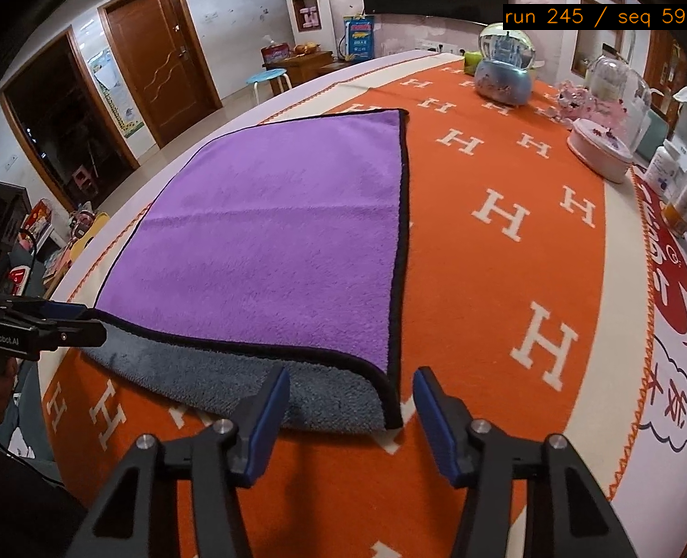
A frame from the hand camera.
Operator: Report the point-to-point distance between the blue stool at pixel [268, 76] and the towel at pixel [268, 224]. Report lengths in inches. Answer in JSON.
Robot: {"estimate_in": 81}
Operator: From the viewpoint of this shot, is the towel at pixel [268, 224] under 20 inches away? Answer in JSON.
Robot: {"estimate": true}
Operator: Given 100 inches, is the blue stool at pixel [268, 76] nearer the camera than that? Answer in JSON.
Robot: {"estimate": true}
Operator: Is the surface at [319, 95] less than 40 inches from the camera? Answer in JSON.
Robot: {"estimate": true}
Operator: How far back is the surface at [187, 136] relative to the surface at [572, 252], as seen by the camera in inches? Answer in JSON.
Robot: {"estimate_in": 86}
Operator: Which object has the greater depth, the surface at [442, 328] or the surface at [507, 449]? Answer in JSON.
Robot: {"estimate": "surface at [442, 328]"}
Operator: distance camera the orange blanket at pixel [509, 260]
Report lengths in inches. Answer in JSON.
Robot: {"estimate_in": 7}
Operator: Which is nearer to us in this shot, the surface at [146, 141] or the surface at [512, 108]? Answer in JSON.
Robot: {"estimate": "surface at [512, 108]"}
